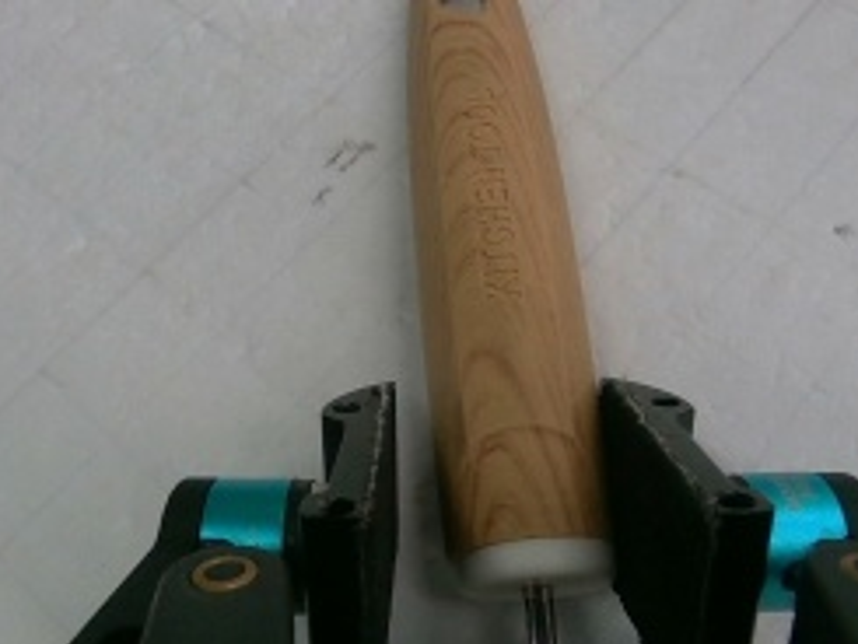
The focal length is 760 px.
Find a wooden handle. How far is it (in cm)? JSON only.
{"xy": [509, 369], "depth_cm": 9.8}
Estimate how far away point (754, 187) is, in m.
0.124
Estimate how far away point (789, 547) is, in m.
0.072
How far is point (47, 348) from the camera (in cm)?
12.8
